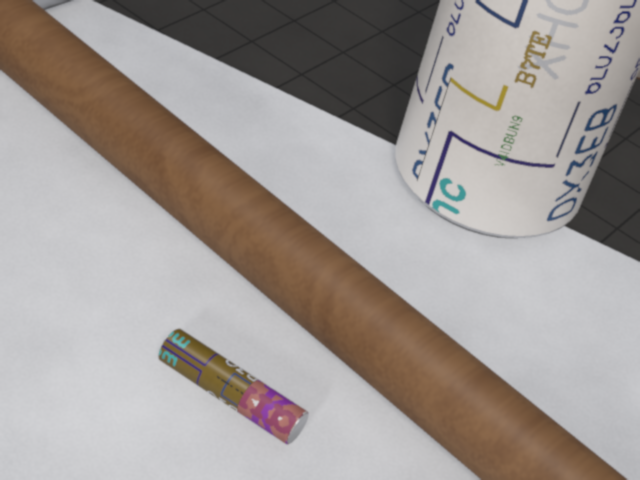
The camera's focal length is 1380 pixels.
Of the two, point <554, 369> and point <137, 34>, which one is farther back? Point <137, 34>.
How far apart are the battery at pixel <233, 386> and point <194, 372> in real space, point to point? Roughly 1.2 cm.
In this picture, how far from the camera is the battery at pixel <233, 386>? Roughly 37.0 cm.
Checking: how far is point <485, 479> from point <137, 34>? Roughly 22.1 cm.
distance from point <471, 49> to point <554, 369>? Roughly 9.9 cm.
